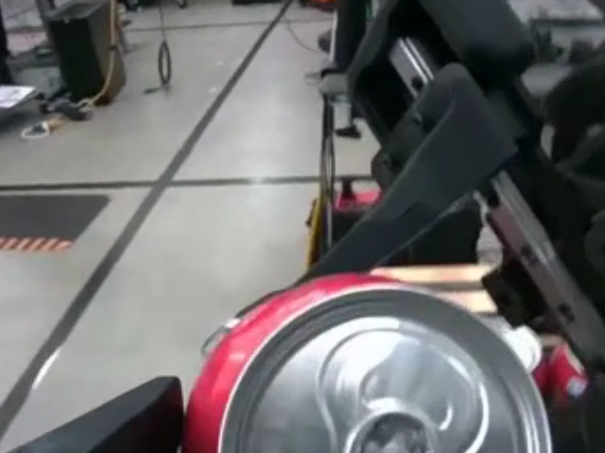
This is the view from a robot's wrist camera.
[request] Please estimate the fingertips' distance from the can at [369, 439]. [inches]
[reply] 0.9 inches
